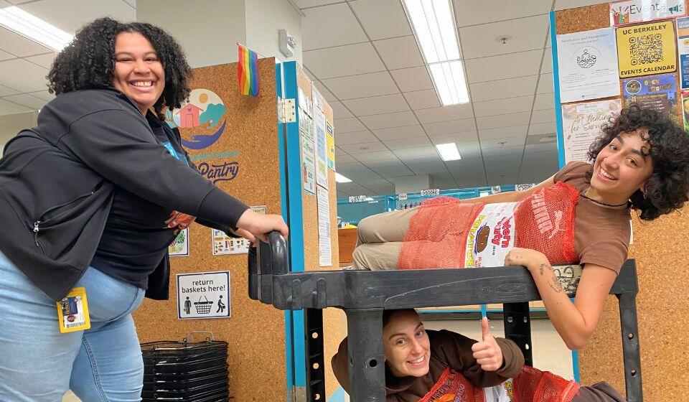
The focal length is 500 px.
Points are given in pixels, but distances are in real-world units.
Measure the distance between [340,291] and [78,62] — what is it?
2.80 ft

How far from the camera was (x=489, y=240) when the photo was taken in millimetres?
1062

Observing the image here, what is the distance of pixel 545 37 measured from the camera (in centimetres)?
459

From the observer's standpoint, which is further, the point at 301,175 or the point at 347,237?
the point at 347,237

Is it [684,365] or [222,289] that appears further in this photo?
[222,289]

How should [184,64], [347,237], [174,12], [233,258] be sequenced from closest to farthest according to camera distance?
[184,64], [233,258], [174,12], [347,237]

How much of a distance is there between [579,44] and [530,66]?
3470mm

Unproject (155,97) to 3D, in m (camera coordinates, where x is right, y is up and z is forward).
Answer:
(-0.46, 0.25, 1.22)

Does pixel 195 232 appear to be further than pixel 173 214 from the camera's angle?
Yes

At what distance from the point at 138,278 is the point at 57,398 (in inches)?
11.8

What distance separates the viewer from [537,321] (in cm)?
621

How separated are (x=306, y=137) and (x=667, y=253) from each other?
166 centimetres

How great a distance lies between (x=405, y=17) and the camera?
13.3 feet

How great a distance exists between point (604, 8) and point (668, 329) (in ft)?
4.35

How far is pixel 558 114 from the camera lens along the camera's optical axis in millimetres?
2133

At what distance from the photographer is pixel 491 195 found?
1.38 meters

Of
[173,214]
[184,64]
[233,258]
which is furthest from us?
[233,258]

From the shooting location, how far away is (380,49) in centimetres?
469

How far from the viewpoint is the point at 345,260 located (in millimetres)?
6250

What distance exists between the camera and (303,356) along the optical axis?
2258mm

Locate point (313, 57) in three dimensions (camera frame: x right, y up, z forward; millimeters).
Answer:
(-303, 1390, 4820)

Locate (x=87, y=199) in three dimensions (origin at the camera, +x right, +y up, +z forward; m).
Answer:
(-0.51, 0.00, 0.98)

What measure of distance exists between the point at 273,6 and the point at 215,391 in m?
2.59
